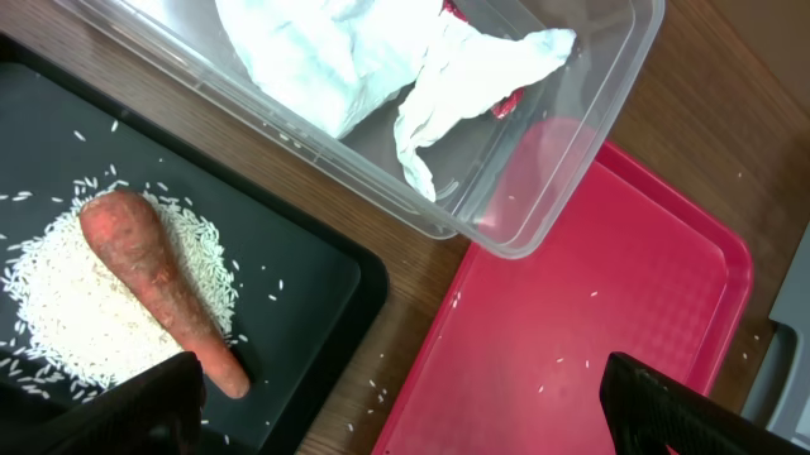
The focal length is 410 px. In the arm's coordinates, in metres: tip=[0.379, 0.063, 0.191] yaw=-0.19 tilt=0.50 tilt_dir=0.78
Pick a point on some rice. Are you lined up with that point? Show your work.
Rice: pixel (71, 296)
Going straight down, the gripper lands at: (318, 263)
Offset right in the image ≈ -0.145 m
Offset up in the image ≈ -0.016 m
Image right, in the arm's axes = (cos(yaw), sin(yaw)) = (cos(-0.19), sin(-0.19)) = (0.982, -0.189)
Image up, in the arm's axes = (-sin(yaw), cos(yaw)) = (0.189, 0.982)
Move = offset right · image right + offset up · image up = -0.145 · (0.982, -0.189) + (-0.016) · (0.189, 0.982) = (-0.145, 0.012) m
Target = tip + move = (0.379, 0.063) + (-0.145, 0.012) = (0.234, 0.075) m
Distance to move = √((-0.145)² + 0.012²) = 0.145 m
Lined up (within 0.02 m)? 0.145 ≥ 0.02, so no
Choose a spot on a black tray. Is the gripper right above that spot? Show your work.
Black tray: pixel (305, 329)
Going straight down, the gripper lands at: (318, 263)
Offset right in the image ≈ -0.008 m
Offset up in the image ≈ -0.046 m
Image right, in the arm's axes = (cos(yaw), sin(yaw)) = (cos(-0.19), sin(-0.19)) = (0.982, -0.189)
Image up, in the arm's axes = (-sin(yaw), cos(yaw)) = (0.189, 0.982)
Move = offset right · image right + offset up · image up = -0.008 · (0.982, -0.189) + (-0.046) · (0.189, 0.982) = (-0.017, -0.044) m
Target = tip + move = (0.379, 0.063) + (-0.017, -0.044) = (0.362, 0.019) m
Distance to move = √((-0.017)² + (-0.044)²) = 0.047 m
Lined up (within 0.02 m)? 0.047 ≥ 0.02, so no
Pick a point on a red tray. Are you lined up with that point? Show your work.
Red tray: pixel (630, 285)
Going straight down, the gripper lands at: (318, 263)
Offset right in the image ≈ 0.280 m
Offset up in the image ≈ -0.030 m
Image right, in the arm's axes = (cos(yaw), sin(yaw)) = (cos(-0.19), sin(-0.19)) = (0.982, -0.189)
Image up, in the arm's axes = (-sin(yaw), cos(yaw)) = (0.189, 0.982)
Move = offset right · image right + offset up · image up = 0.280 · (0.982, -0.189) + (-0.030) · (0.189, 0.982) = (0.269, -0.082) m
Target = tip + move = (0.379, 0.063) + (0.269, -0.082) = (0.648, -0.019) m
Distance to move = √(0.269² + (-0.082)²) = 0.281 m
Lined up (within 0.02 m)? 0.281 ≥ 0.02, so no
